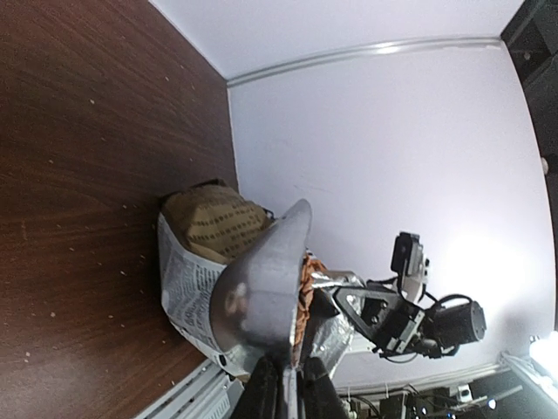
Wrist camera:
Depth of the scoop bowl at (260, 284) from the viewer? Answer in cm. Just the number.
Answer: 9.7
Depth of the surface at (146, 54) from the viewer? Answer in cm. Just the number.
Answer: 43.9
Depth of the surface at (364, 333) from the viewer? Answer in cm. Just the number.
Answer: 32.2
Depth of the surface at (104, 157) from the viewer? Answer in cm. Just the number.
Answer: 33.1
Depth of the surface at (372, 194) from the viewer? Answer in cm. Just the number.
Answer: 79.0
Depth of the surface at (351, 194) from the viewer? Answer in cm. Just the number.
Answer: 80.3
